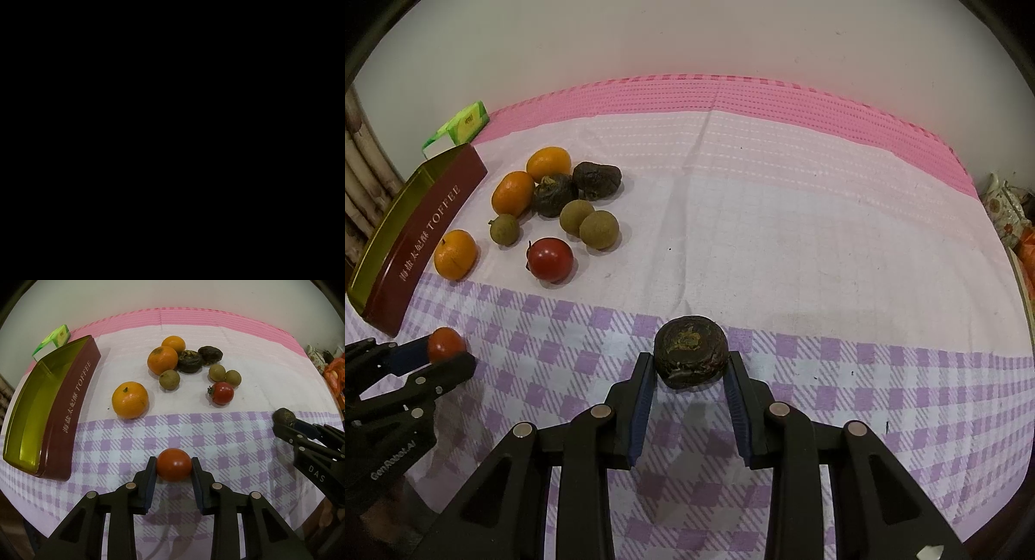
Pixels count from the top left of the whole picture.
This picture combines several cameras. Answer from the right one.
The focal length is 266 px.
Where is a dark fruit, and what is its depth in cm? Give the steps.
Position in the image: (690, 351)
Edges: (654, 360), (727, 341)
Span in the image = sqrt((727 - 654)**2 + (360 - 341)**2) = 75 px
Physical span ~ 3.3 cm
Depth = focal length * physical span / span in the image = 266 * 3.3 / 75 = 11.7 cm
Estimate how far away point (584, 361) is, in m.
0.130
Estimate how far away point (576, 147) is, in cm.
23.3
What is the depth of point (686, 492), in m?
0.098
